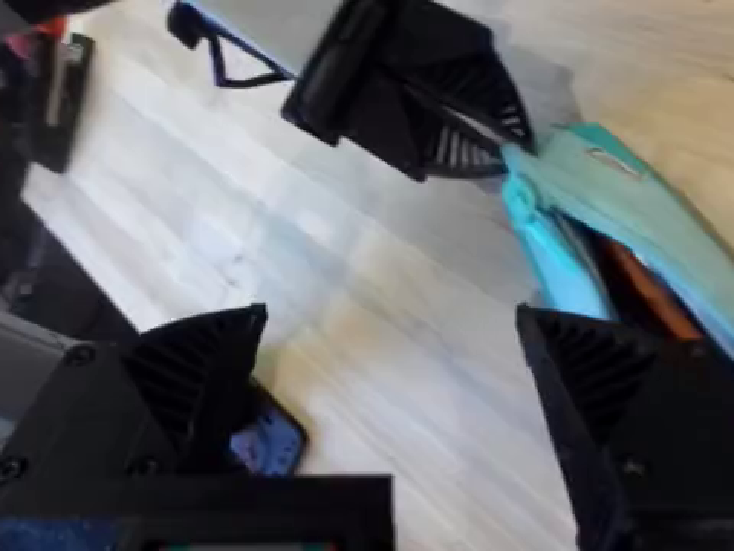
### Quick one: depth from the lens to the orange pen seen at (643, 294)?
11.6 in

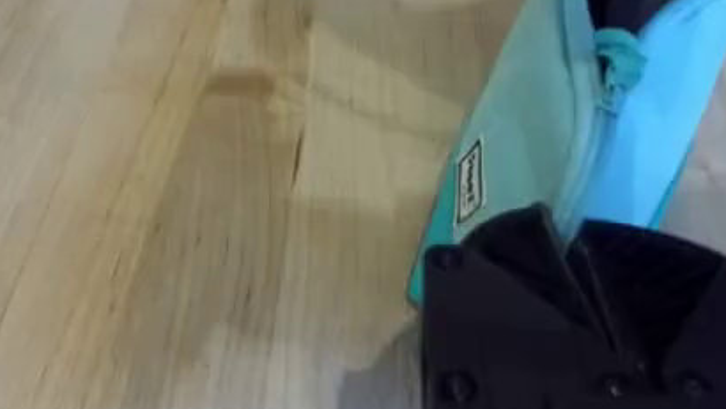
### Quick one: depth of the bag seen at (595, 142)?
7.9 in

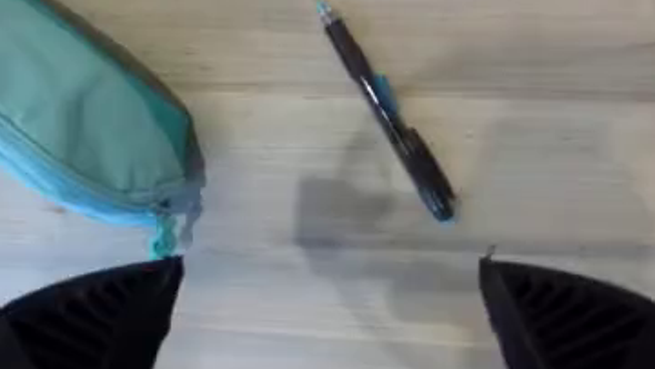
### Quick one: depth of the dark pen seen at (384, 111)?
14.8 in

